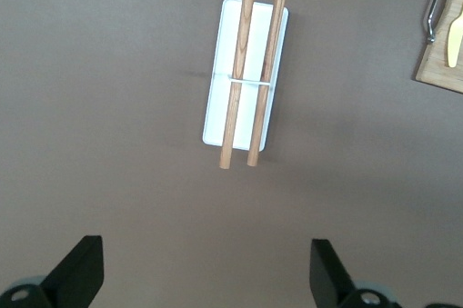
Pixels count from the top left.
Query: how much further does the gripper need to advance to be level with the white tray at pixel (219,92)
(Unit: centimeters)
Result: about 42.4 cm
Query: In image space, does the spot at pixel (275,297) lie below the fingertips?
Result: yes
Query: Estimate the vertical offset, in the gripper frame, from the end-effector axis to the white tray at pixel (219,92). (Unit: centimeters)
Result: 8.0 cm up
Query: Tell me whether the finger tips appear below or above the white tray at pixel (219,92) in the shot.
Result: below
